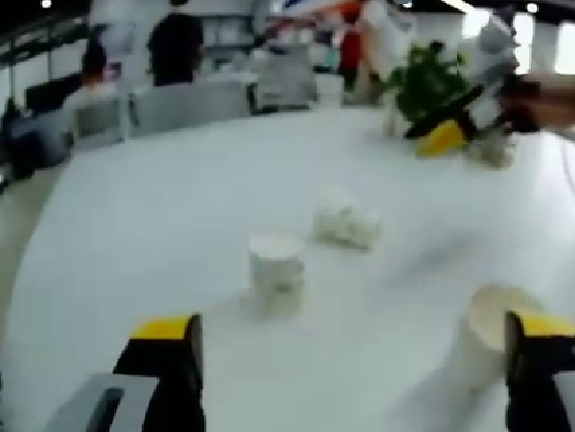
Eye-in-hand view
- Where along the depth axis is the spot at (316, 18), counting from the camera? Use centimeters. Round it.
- Maybe 441 cm.
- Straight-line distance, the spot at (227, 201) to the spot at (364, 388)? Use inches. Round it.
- Best guess: 16 in.
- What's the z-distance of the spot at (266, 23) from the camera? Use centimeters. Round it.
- It's about 420 cm away.
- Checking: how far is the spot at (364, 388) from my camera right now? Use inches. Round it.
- 9 in, roughly.
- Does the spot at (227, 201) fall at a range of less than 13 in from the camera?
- No.
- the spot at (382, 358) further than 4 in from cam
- Yes.
